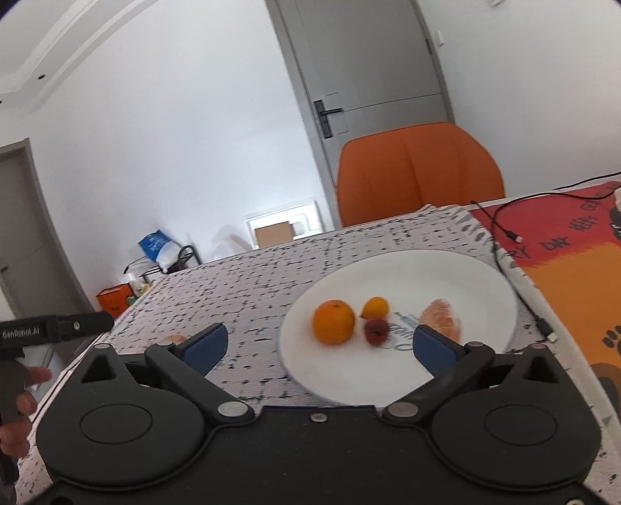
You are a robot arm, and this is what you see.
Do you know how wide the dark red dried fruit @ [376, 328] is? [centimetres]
2.1 cm
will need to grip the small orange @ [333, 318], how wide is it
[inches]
1.5 in
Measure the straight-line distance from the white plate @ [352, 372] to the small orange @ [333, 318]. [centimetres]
5.1 cm
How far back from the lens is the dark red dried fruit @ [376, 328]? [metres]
0.240 m
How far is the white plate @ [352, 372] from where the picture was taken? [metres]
0.224 m
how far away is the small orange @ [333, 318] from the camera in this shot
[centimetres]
25.1 cm
